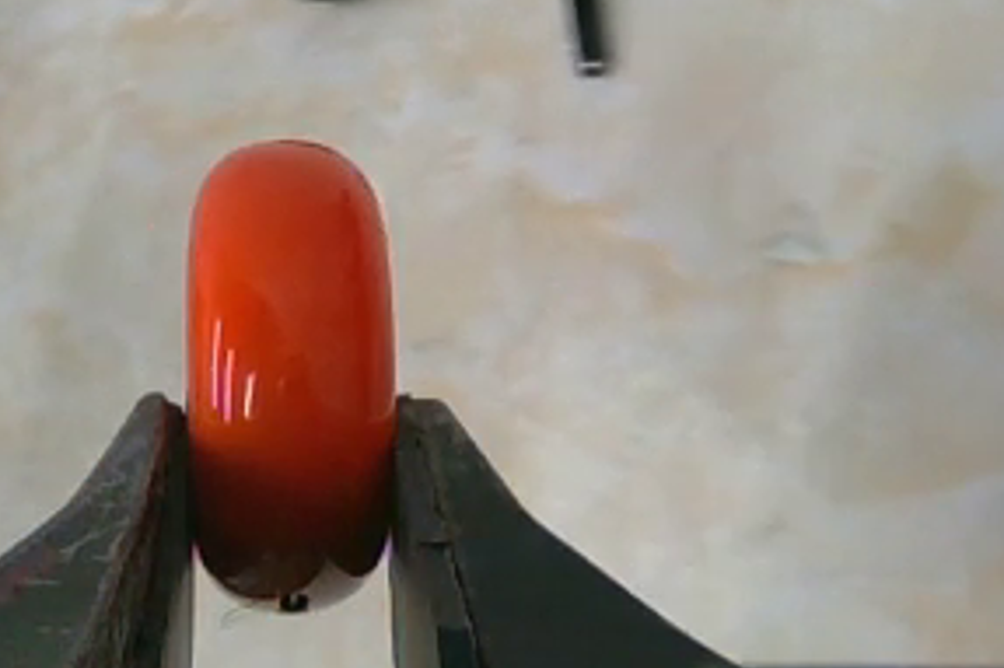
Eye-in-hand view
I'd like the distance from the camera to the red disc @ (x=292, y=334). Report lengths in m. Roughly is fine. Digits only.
0.13
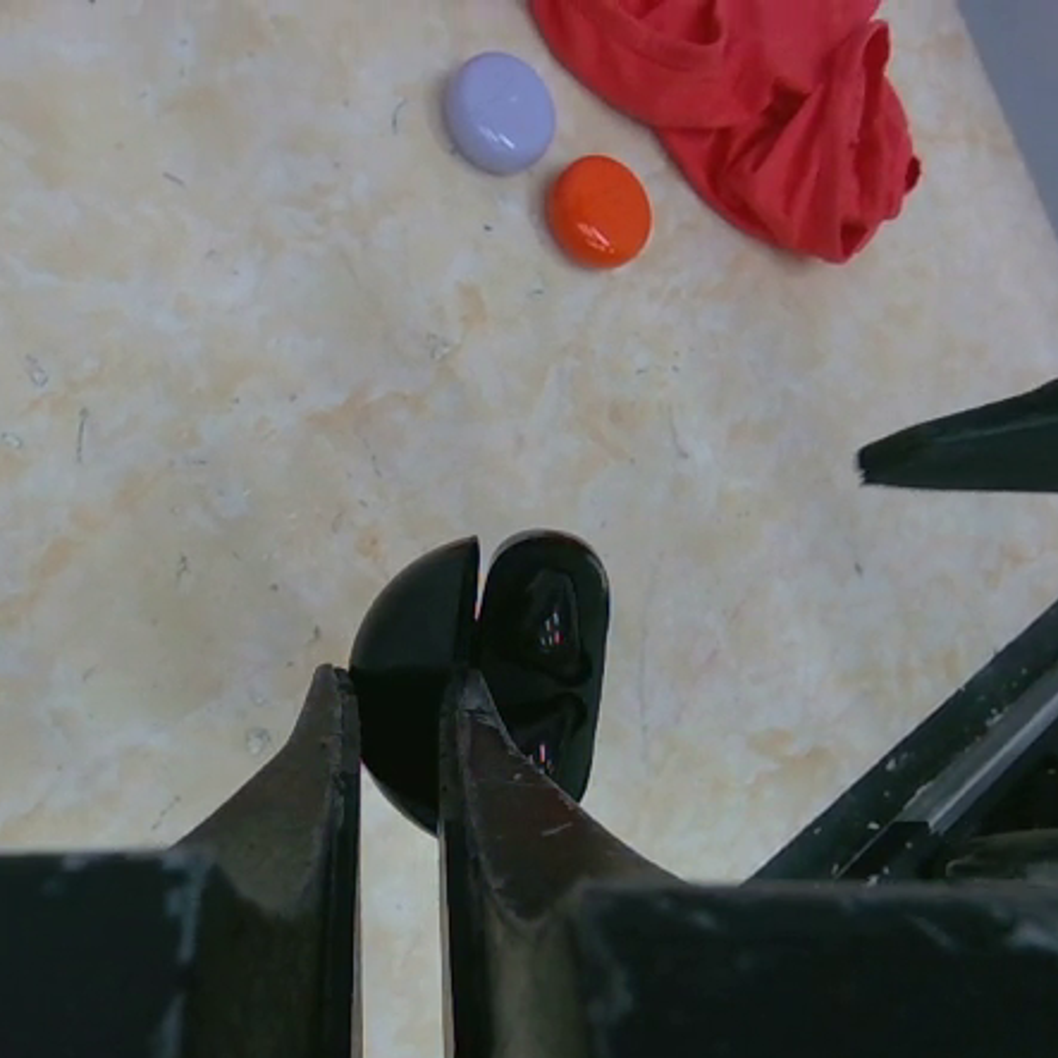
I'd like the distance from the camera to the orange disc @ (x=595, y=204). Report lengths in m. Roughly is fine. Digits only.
0.40
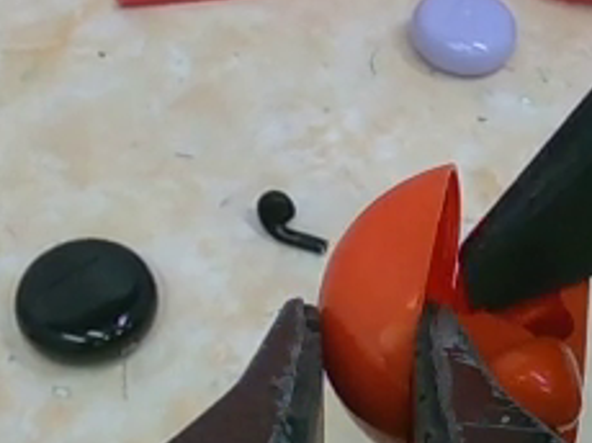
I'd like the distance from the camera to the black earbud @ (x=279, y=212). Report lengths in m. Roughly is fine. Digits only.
0.39
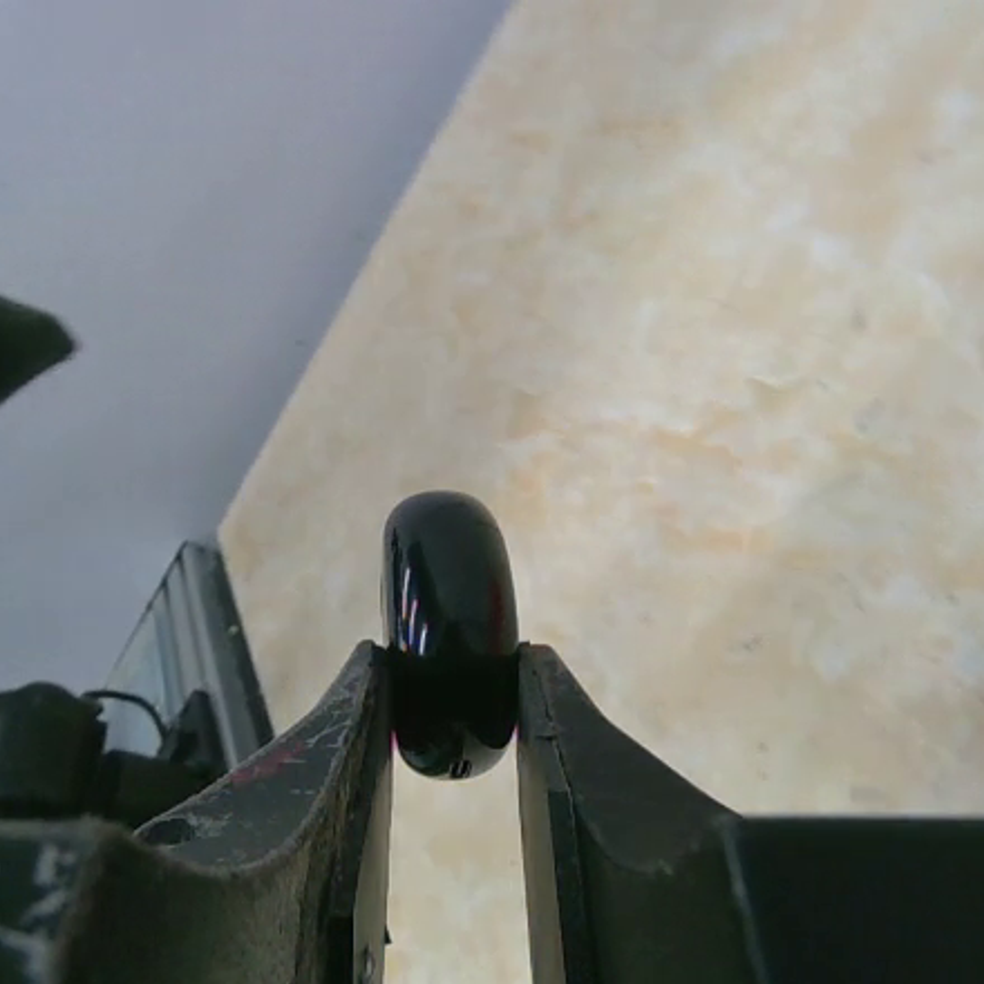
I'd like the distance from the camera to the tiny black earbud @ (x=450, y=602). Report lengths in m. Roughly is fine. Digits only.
0.13
